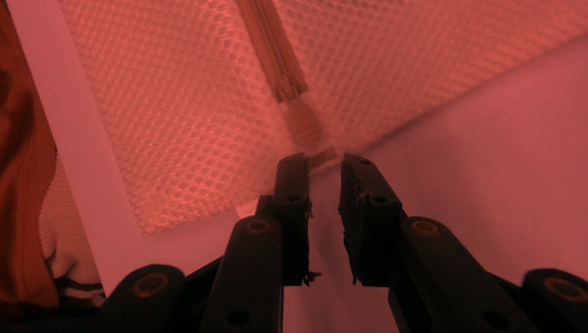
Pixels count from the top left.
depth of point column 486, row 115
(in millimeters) ~137 mm
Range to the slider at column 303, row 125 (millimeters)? ~134 mm
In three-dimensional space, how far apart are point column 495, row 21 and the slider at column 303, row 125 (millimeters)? ~99 mm
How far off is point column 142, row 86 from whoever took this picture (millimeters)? ~137 mm
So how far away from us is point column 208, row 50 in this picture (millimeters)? ~137 mm
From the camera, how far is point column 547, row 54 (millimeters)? ~139 mm
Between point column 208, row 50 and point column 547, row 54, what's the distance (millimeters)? ~156 mm
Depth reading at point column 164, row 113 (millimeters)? ~136 mm
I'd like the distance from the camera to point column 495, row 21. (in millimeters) ~135 mm
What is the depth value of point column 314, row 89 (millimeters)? ~135 mm
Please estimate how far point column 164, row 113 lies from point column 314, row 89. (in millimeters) ~69 mm
